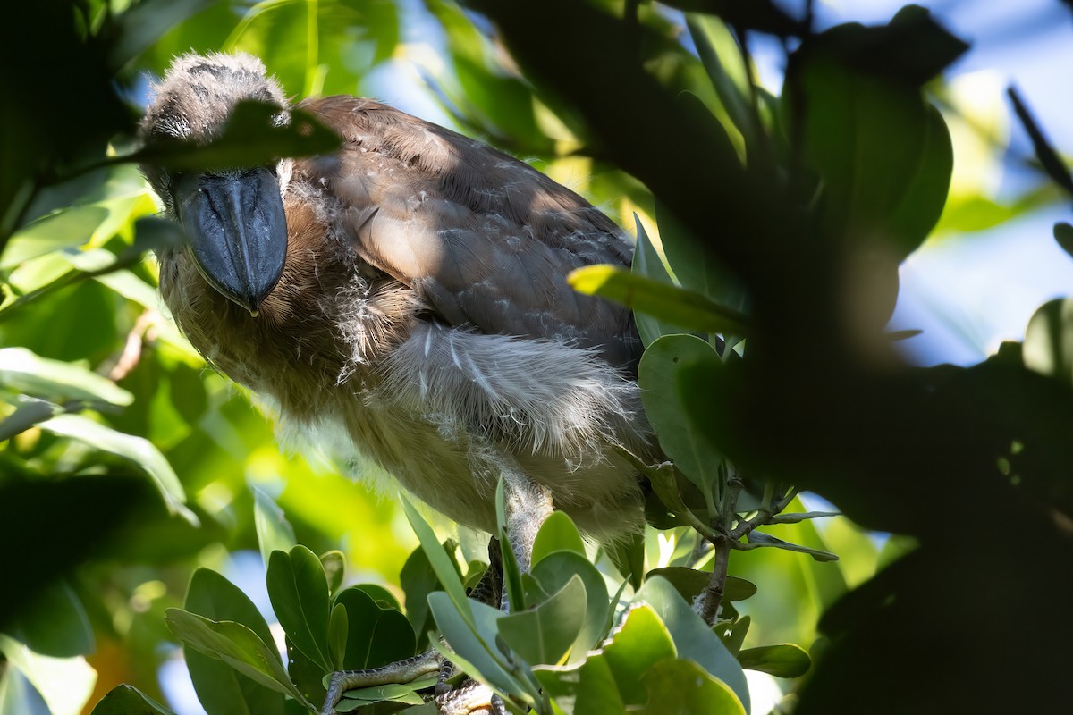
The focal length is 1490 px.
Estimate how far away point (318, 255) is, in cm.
99.1
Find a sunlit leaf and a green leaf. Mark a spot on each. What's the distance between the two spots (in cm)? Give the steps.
Sunlit leaf: at (656, 299), depth ~ 55.1 cm
Green leaf: at (869, 152), depth ~ 58.0 cm
Offset in the image plane ~ 10.3 cm
Depth offset = 58.0 - 55.1 = 2.9 cm
Distance = sqrt(offset in the image plane**2 + depth offset**2) = sqrt(10.3**2 + 2.9**2) = 10.7 cm
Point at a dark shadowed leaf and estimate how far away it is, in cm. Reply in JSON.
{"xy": [301, 601], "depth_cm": 80.2}
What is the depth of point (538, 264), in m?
0.997
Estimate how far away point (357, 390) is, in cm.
100.6
